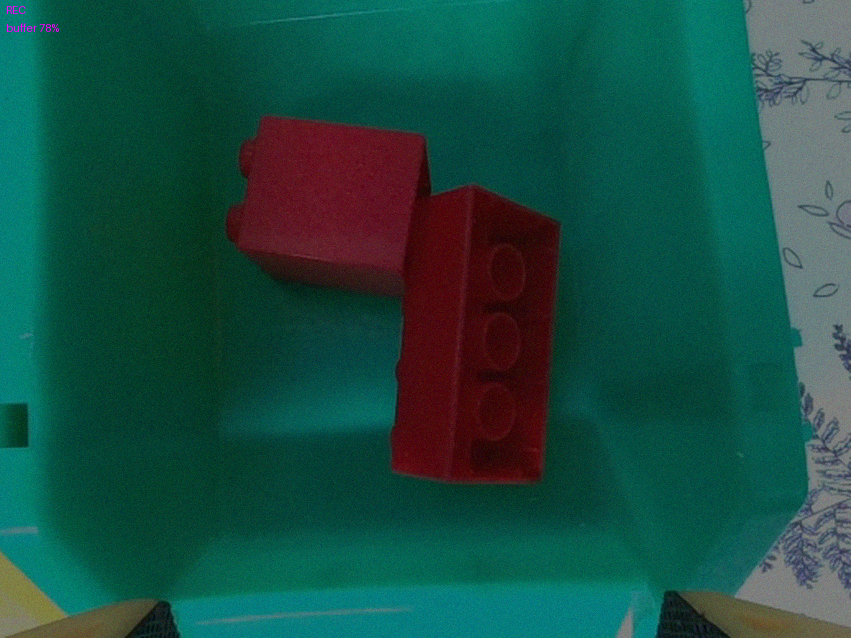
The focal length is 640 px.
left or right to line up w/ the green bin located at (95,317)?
left
